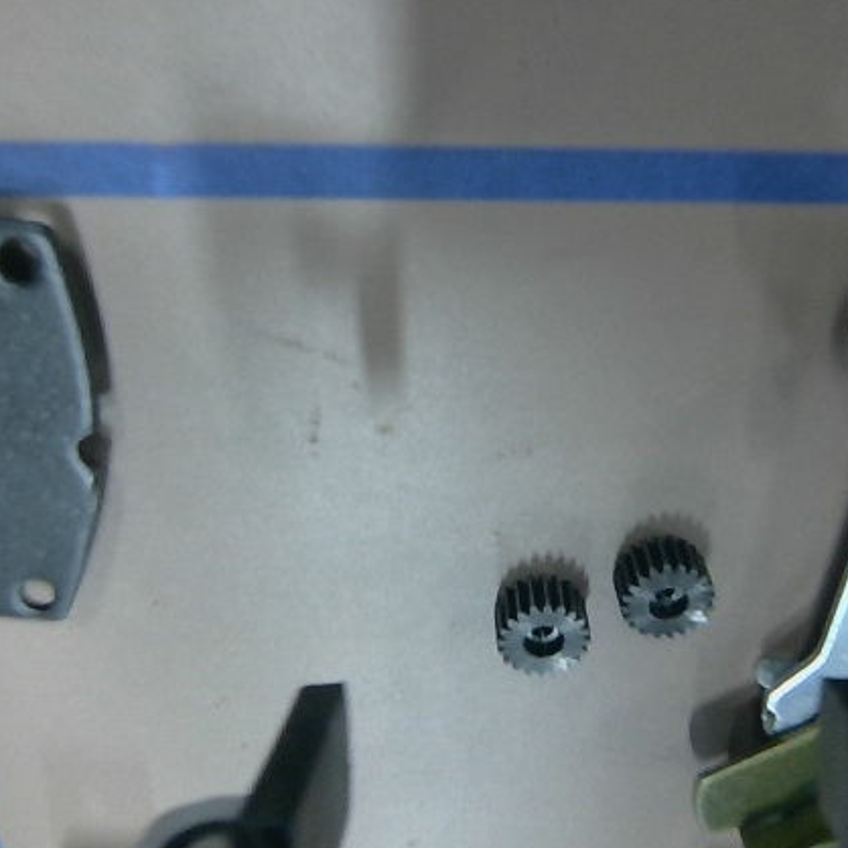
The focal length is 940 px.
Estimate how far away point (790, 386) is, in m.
0.199
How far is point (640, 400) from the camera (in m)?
0.199
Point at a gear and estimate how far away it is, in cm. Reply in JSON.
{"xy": [660, 573], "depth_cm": 20.7}
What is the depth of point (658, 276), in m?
0.186
